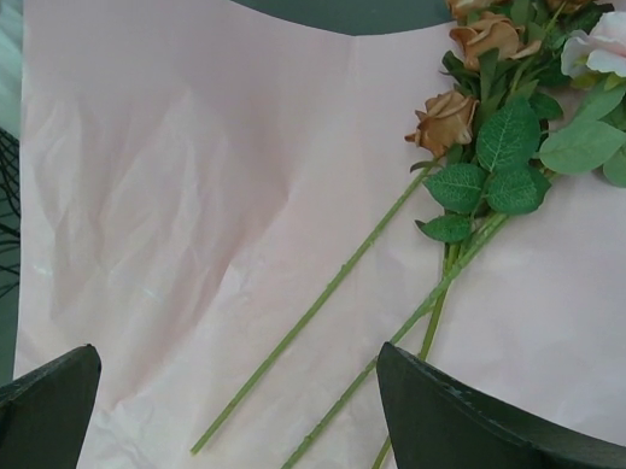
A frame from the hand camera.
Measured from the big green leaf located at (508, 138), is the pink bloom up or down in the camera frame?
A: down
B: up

B

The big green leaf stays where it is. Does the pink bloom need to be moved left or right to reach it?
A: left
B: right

A

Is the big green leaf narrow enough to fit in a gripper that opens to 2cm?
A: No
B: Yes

A

